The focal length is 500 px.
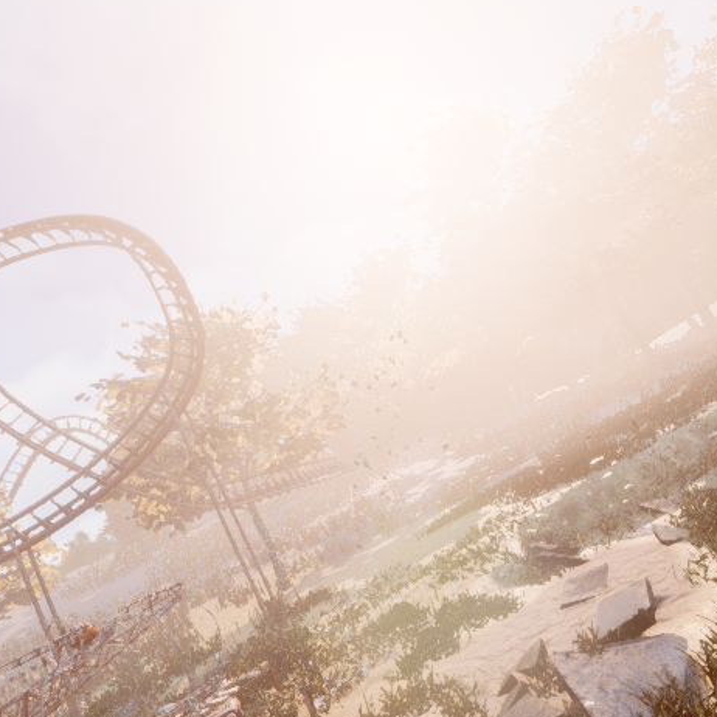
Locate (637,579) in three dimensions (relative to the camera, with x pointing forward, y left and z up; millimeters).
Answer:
(8999, -5528, -4381)

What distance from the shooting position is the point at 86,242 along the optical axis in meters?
27.7

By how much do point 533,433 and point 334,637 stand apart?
111 ft

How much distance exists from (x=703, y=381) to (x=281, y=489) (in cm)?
2772

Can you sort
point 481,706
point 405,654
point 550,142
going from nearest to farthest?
1. point 481,706
2. point 405,654
3. point 550,142

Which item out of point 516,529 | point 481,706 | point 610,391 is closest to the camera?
point 481,706

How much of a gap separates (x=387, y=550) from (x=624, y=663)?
2249cm

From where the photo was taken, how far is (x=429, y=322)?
61380mm

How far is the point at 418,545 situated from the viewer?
2369cm

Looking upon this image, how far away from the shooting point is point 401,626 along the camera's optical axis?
12982mm

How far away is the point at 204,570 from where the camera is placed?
50815mm

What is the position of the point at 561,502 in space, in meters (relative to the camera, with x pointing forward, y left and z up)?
(15.32, -6.65, -4.71)

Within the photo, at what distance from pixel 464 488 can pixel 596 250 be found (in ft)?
111

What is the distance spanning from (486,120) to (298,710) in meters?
69.0

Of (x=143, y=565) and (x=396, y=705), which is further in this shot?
(x=143, y=565)

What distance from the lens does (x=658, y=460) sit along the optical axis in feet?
48.6

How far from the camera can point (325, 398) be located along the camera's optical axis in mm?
35939

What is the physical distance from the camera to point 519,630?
9697 millimetres

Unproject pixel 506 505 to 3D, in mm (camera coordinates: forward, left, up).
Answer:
(20832, -6572, -6486)

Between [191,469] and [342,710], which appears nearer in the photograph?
[342,710]

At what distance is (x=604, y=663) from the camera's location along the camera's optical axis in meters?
6.44

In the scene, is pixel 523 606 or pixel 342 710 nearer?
pixel 342 710

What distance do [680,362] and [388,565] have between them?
37.6 meters
